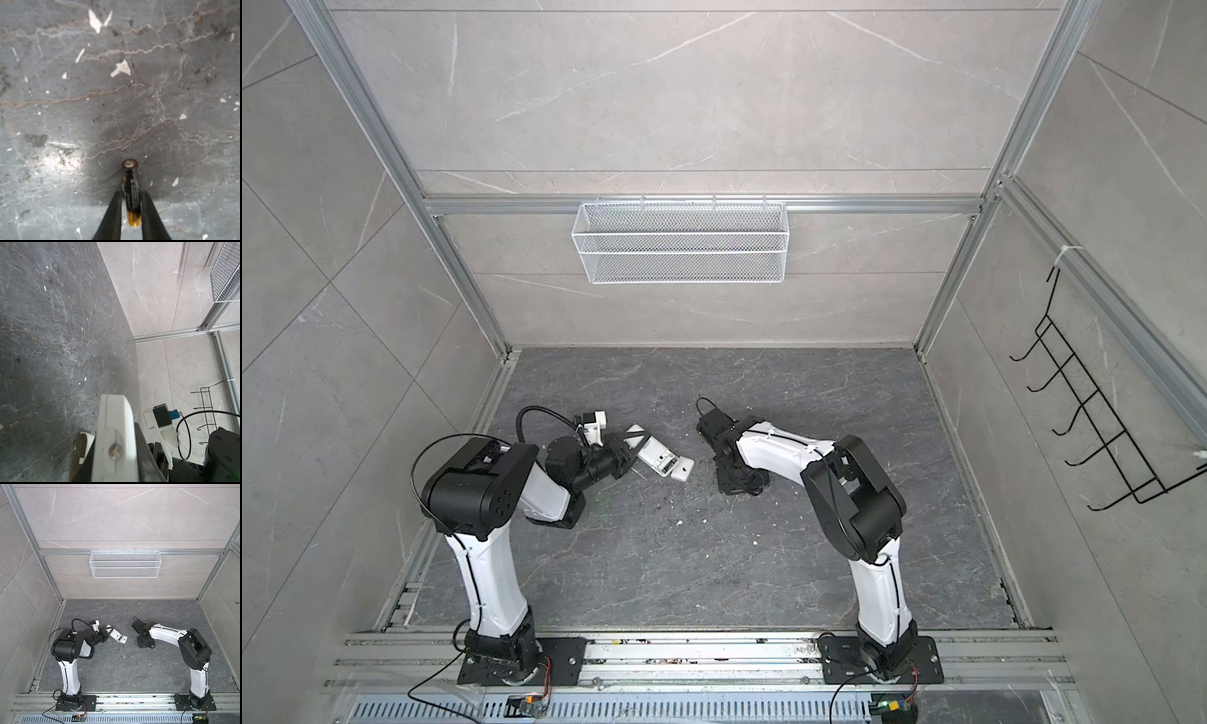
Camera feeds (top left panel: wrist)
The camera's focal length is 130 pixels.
Q1. The battery located at x=131, y=183 is how far from the camera?
A) 30mm
B) 18mm
C) 52mm
D) 87mm
A1. D) 87mm

Q2. what's the in-plane offset to the battery located at x=131, y=183 from the tool tip's line
A2. 0mm right; 14mm up

